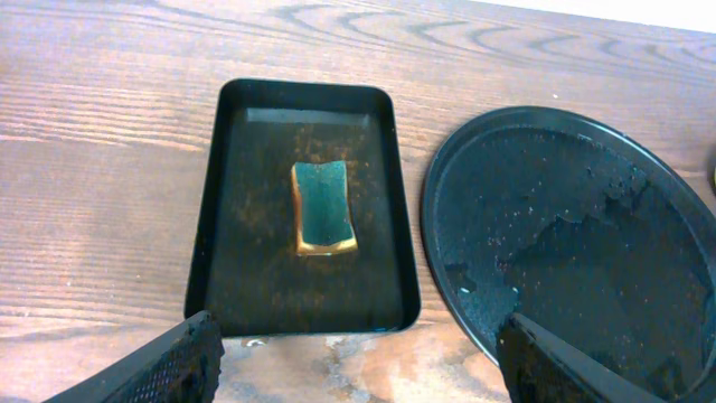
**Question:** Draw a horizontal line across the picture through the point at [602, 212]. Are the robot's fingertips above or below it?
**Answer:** In the picture, the robot's fingertips are below the point at [602, 212].

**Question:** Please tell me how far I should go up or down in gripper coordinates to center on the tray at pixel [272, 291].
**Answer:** The TCP, moving up or down in the gripper frame to center on the tray at pixel [272, 291], needs to go 14.0 cm down.

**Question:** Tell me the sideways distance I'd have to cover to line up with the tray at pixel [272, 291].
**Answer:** 7.7 cm to the left, more or less.

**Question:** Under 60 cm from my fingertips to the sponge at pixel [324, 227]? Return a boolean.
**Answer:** true

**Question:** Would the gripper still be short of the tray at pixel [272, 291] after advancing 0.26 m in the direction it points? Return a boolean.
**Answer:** false

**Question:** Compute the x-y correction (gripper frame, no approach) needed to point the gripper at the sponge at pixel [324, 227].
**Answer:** The gripper should go 3.2 cm to the left and 9.5 cm down.

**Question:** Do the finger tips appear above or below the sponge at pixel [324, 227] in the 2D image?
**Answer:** The finger tips appear below the sponge at pixel [324, 227] in the 2D image.

